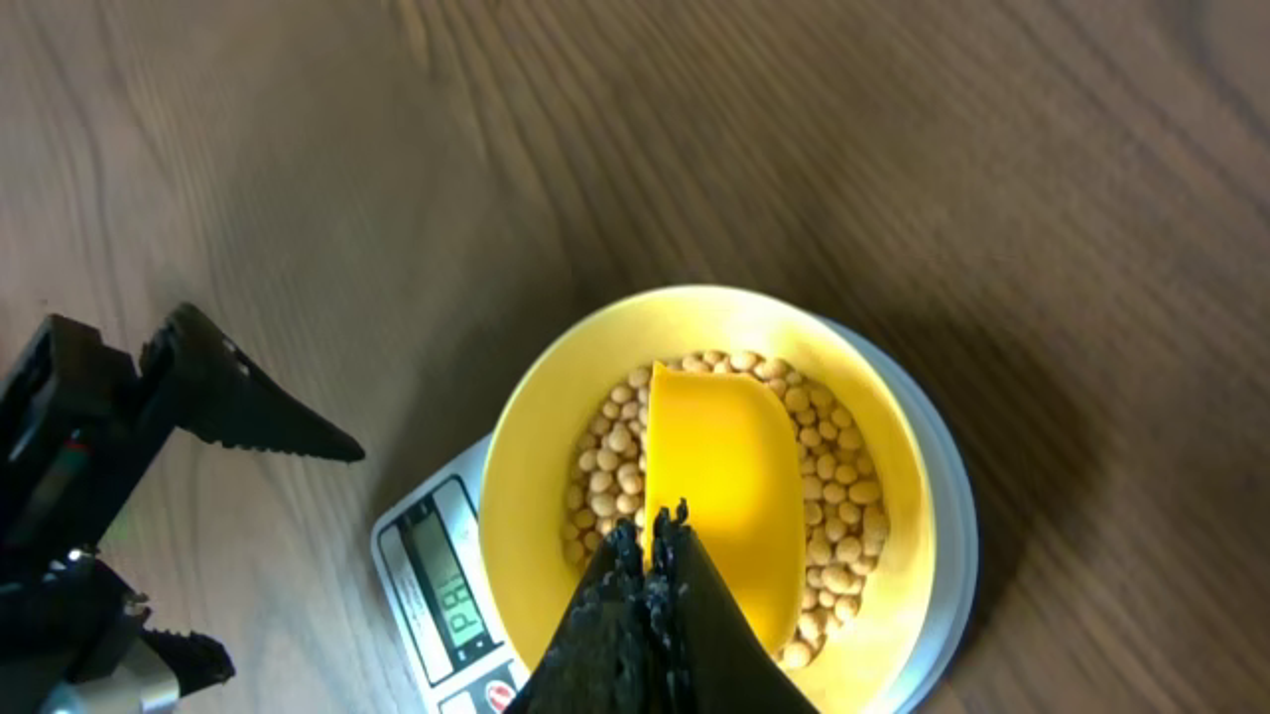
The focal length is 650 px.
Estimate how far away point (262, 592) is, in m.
0.321
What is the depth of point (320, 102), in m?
0.377
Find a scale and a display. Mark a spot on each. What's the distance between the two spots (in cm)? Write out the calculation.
Scale: pixel (469, 671), depth ≈ 25.0 cm
Display: pixel (461, 617), depth ≈ 25.6 cm
Difference in the image plane ≈ 1.9 cm
Depth difference = 25.6 - 25.0 = 0.6 cm
Distance = √(difference in the image plane² + depth difference²) = √(1.9² + 0.6²) = 2.0 cm
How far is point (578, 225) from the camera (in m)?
0.293
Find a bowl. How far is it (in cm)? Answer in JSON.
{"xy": [667, 324], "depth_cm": 19.0}
